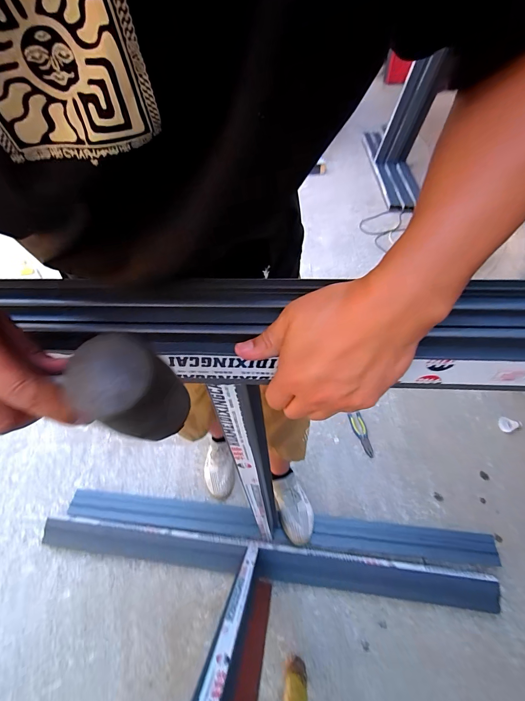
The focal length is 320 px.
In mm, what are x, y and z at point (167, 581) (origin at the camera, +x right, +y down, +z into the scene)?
(-305, 738, 1015)

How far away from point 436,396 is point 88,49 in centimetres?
150.4

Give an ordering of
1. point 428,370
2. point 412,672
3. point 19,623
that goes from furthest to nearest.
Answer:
point 19,623
point 412,672
point 428,370

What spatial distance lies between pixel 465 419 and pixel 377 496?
1.640 feet

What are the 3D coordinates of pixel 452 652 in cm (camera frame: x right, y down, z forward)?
(54.2, 86.4, 90.7)

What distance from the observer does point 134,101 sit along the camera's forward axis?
0.531 ft

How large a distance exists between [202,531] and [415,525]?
0.720 metres

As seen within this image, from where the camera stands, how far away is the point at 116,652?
93.8 centimetres

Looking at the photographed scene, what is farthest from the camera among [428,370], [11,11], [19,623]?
[19,623]

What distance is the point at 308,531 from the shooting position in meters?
1.009

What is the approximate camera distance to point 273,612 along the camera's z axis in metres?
0.968

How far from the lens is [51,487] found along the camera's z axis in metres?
1.217

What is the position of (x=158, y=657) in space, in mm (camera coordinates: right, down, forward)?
(-302, 889, 920)

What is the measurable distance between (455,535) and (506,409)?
553mm

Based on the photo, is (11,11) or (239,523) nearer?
(11,11)

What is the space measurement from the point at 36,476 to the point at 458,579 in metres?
1.520

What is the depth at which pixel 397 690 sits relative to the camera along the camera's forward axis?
867 millimetres

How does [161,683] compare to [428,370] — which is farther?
[161,683]

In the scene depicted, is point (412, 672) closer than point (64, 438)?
Yes

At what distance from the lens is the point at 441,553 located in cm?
101.3

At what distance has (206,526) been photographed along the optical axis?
3.562 ft

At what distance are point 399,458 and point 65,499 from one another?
1.267m

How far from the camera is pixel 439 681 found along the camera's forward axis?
2.880 ft
